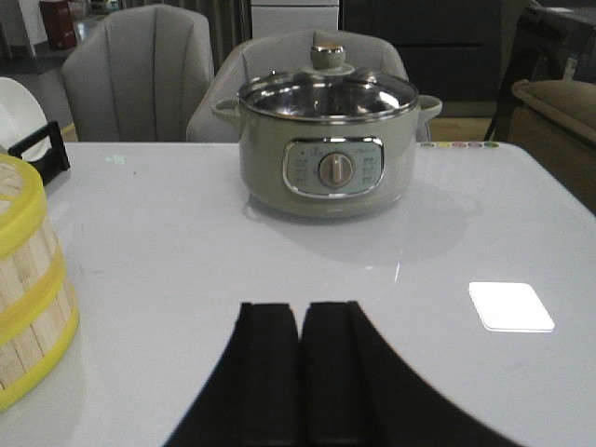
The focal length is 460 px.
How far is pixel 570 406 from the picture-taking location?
1.147 ft

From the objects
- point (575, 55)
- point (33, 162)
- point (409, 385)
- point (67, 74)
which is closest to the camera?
point (409, 385)

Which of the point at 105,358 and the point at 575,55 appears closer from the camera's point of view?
the point at 105,358

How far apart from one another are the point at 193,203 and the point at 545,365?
46.1 centimetres

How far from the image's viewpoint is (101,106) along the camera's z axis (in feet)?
4.700

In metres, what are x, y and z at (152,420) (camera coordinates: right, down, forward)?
(-0.107, 0.156, 0.348)

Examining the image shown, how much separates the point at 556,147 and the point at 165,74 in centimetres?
117.8

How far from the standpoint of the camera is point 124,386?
1.229 feet

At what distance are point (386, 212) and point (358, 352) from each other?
1.759 ft

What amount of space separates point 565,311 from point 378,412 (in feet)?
1.472

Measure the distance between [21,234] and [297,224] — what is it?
323mm

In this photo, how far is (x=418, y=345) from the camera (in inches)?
16.04

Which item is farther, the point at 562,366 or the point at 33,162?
the point at 33,162

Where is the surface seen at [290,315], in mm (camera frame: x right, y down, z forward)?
(-1, 25, 111)

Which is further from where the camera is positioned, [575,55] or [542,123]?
[575,55]

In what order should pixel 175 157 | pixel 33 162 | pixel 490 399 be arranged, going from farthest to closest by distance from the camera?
1. pixel 175 157
2. pixel 33 162
3. pixel 490 399

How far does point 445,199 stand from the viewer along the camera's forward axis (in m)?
0.652

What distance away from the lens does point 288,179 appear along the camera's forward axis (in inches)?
21.64

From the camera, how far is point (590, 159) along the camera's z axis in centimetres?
119.8

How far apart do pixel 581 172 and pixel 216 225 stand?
42.73 inches

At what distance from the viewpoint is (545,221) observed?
0.598 m

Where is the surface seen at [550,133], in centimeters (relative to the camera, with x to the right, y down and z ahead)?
(76.2, -23.6, 137.8)

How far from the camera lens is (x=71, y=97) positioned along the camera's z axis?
139.8cm
